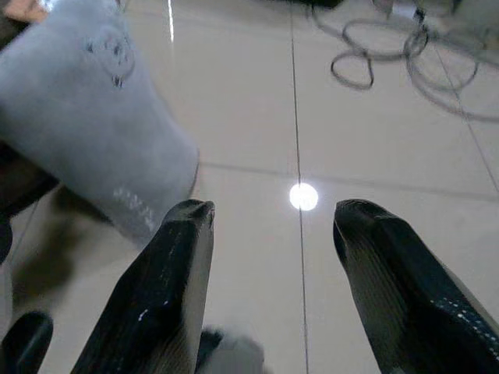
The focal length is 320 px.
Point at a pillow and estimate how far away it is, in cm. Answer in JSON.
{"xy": [90, 140], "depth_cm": 44.4}
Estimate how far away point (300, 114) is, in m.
0.883
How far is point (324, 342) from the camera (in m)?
0.604
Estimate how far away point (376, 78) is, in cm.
100.0
